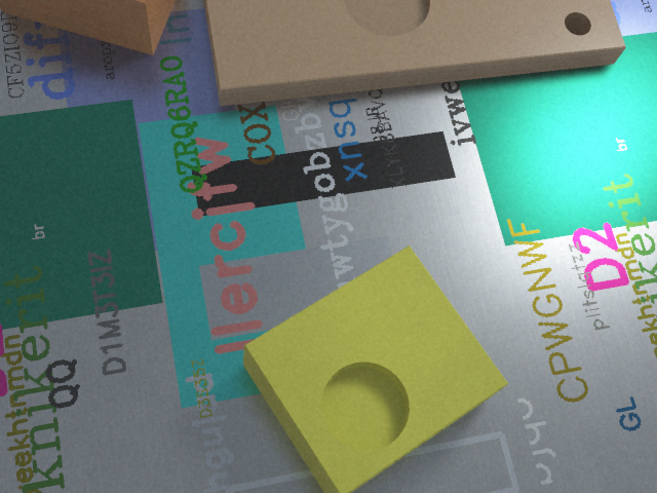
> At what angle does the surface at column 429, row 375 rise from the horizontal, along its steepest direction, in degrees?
0
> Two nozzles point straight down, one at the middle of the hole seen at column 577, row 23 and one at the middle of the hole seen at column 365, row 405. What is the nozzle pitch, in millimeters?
216
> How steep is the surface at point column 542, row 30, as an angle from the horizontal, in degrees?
0
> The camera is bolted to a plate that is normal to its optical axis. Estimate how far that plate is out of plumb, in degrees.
68
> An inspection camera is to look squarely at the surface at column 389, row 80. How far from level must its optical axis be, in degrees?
0
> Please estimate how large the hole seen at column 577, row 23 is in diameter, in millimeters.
13
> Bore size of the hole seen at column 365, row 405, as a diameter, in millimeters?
33
